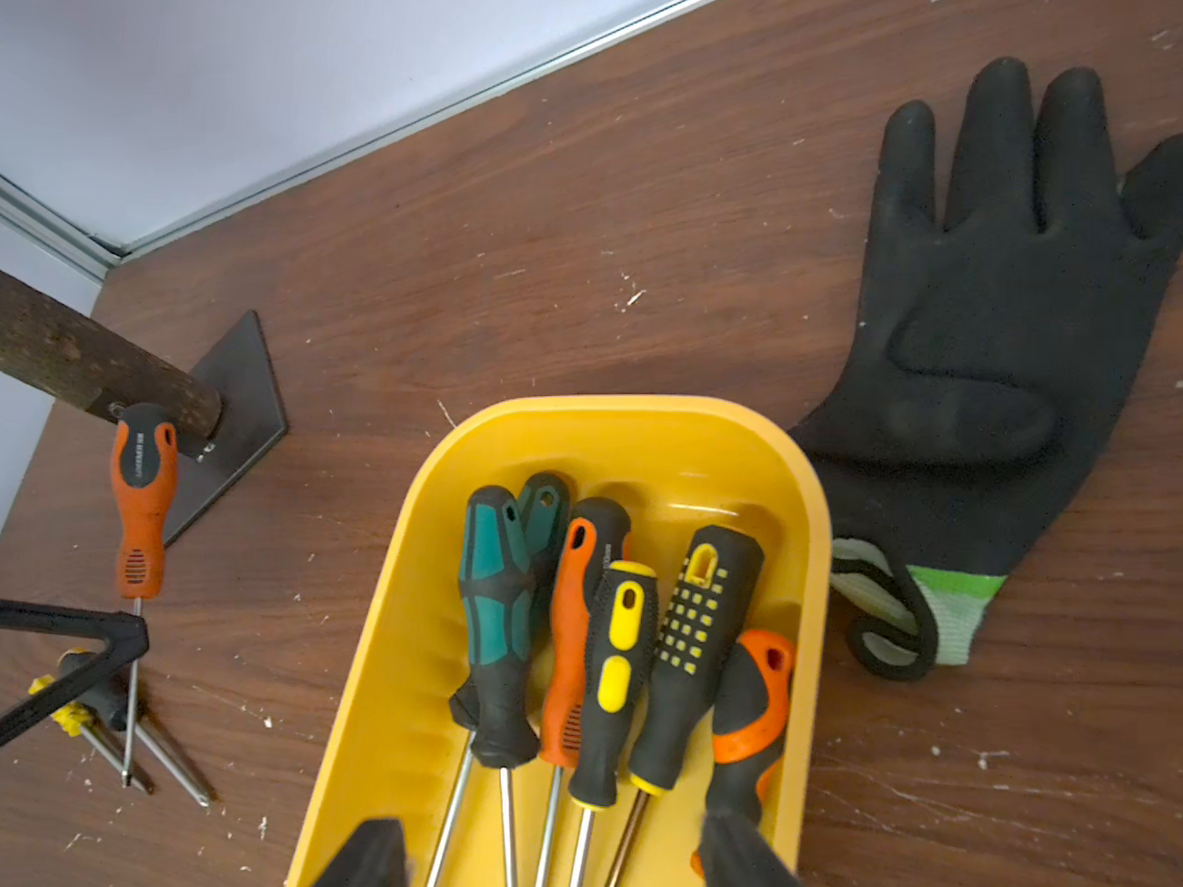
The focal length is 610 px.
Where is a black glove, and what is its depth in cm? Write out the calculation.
Pixel: (995, 335)
Edge pixels: (851, 650), (1084, 68)
Apparent span = sqrt((1084 - 851)**2 + (650 - 68)**2) = 627 px
True span ~ 22.8 cm
Depth = focal length * true span / apparent span = 610 * 22.8 / 627 = 22.2 cm
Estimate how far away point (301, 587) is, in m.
0.379
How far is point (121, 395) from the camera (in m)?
0.416
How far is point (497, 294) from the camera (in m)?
0.382
